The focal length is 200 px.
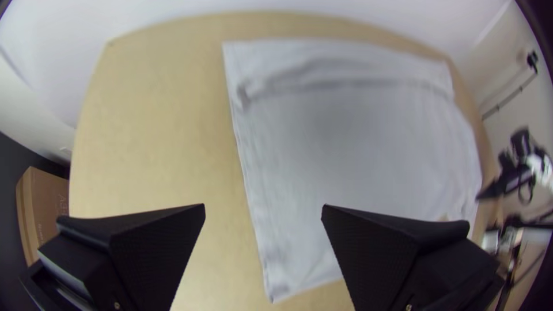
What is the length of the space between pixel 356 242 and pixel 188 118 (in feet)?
0.84

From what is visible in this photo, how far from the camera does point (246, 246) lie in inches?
8.67

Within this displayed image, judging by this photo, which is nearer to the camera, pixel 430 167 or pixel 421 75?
pixel 430 167

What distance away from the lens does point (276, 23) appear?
35.1cm

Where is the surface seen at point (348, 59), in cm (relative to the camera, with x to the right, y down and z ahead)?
(16.9, -19.7, 33.8)

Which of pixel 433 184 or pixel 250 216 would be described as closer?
pixel 250 216

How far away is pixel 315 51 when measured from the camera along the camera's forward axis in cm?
33.2

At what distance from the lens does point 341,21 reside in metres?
0.39

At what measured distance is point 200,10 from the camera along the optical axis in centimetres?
34.1

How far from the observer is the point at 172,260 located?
6.7 cm

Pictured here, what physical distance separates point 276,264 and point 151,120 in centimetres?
26.1

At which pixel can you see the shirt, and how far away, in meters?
[358, 150], 0.275 meters

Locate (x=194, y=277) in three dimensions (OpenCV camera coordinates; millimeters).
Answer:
(-85, 146, 200)

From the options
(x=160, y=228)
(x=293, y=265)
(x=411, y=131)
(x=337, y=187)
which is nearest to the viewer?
(x=160, y=228)

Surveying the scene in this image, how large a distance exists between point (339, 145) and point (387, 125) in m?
0.12

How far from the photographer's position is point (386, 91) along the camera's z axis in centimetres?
32.5

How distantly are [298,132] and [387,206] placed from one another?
177 millimetres

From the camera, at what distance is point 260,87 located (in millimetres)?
290
